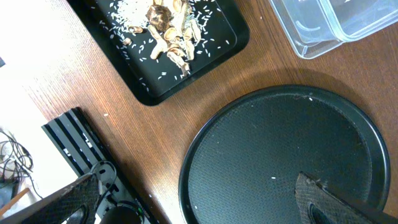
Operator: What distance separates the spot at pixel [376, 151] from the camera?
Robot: 34.4 cm
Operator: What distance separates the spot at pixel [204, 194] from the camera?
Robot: 36.8 cm
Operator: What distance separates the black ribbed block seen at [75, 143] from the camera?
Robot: 33.5 cm
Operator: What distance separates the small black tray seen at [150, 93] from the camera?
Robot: 33.1 cm
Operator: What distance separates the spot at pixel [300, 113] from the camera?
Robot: 34.0 cm
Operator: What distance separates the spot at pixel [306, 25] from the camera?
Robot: 30.7 cm
